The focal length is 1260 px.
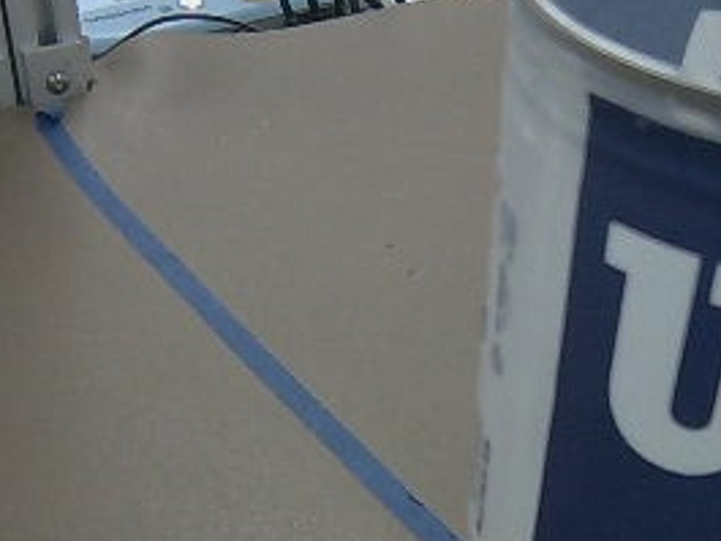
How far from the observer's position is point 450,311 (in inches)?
18.19

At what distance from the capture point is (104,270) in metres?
0.48

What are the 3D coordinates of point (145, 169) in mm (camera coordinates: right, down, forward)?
(-87, -40, 540)

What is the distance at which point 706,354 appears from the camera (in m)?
0.14

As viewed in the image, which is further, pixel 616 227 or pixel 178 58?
pixel 178 58

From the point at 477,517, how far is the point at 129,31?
0.68 meters

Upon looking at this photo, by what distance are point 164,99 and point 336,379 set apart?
8.43 inches

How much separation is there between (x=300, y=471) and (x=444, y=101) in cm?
26.0

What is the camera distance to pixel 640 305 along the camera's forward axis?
143 mm

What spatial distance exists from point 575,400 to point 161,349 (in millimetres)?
298

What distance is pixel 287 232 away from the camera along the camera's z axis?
0.50 meters

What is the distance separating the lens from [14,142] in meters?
0.55

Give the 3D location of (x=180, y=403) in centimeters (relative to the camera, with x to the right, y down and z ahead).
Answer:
(-5.8, 4.3, 41.6)

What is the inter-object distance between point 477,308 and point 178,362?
0.359ft

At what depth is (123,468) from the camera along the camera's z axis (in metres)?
0.39

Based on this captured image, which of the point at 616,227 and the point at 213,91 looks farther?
the point at 213,91

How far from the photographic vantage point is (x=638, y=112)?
0.13 meters

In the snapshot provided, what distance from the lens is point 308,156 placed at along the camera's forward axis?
1.814ft

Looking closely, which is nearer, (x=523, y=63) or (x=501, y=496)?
(x=523, y=63)

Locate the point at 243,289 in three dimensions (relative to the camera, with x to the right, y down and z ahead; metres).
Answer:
(-0.042, 0.007, 0.471)

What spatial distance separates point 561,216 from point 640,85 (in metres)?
0.02

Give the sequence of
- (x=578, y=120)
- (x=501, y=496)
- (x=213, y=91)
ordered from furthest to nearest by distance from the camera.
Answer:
(x=213, y=91)
(x=501, y=496)
(x=578, y=120)

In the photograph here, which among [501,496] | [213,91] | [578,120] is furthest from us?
[213,91]
